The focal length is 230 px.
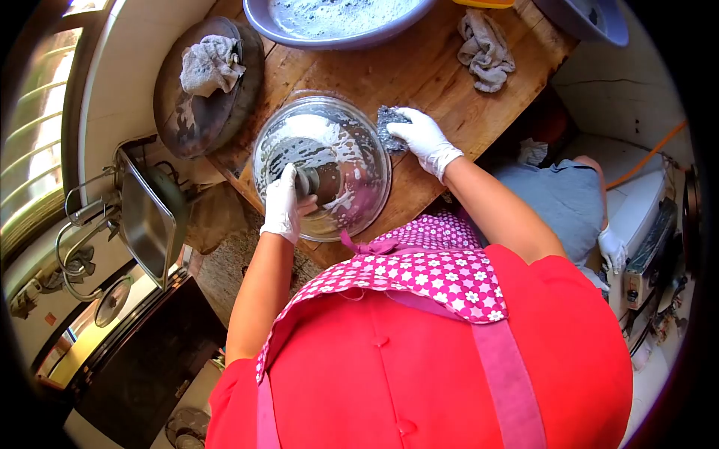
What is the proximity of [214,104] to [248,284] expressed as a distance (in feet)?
1.371

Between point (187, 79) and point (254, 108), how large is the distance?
186 mm

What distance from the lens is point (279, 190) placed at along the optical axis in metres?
0.363

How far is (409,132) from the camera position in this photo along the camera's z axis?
0.326 metres

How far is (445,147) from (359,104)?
0.214 m

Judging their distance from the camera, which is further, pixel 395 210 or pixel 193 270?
pixel 193 270

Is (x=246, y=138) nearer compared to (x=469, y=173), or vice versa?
(x=469, y=173)

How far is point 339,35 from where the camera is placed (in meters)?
0.304

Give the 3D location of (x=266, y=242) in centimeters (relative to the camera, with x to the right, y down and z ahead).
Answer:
(-12.1, 2.8, 31.9)

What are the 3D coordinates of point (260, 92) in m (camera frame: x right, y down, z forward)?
(-0.214, -0.310, 0.456)

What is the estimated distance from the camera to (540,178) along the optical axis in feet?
1.144

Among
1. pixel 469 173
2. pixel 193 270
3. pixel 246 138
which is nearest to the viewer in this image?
pixel 469 173

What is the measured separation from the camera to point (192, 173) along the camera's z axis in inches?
34.52

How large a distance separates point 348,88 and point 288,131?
153mm

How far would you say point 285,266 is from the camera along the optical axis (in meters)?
0.330

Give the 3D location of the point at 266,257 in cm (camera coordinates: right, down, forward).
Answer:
(-11.8, 4.9, 30.8)

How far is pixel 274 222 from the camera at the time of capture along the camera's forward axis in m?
0.332

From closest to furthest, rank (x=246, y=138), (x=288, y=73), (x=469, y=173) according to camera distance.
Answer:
(x=469, y=173)
(x=288, y=73)
(x=246, y=138)

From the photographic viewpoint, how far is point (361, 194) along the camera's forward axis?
1.439 feet

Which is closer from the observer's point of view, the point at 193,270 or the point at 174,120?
the point at 174,120

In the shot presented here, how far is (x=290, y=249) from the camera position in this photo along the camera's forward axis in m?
0.339

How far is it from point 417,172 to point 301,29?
0.371 meters

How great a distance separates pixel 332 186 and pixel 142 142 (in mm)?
771
